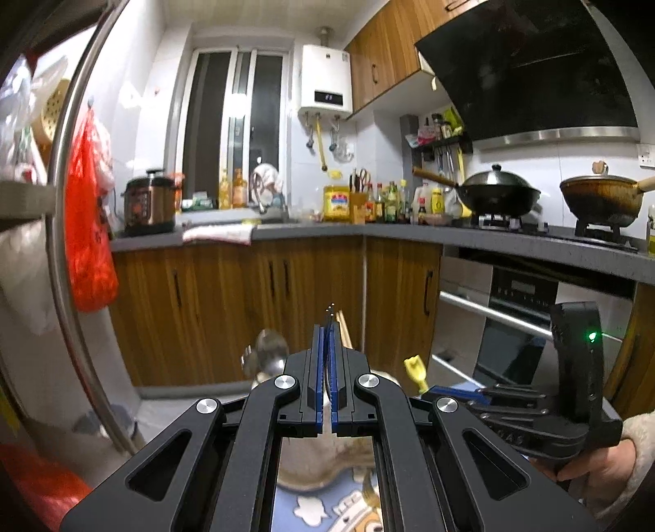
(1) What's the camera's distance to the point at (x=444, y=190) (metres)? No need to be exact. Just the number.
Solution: 1.29
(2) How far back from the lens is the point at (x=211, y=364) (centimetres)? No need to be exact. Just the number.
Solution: 101
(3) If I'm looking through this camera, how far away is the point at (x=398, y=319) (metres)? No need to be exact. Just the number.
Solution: 0.97
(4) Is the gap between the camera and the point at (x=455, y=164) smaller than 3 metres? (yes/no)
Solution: Yes
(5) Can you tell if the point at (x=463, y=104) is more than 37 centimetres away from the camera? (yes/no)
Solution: Yes
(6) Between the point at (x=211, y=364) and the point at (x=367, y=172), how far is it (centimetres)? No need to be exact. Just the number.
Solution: 137
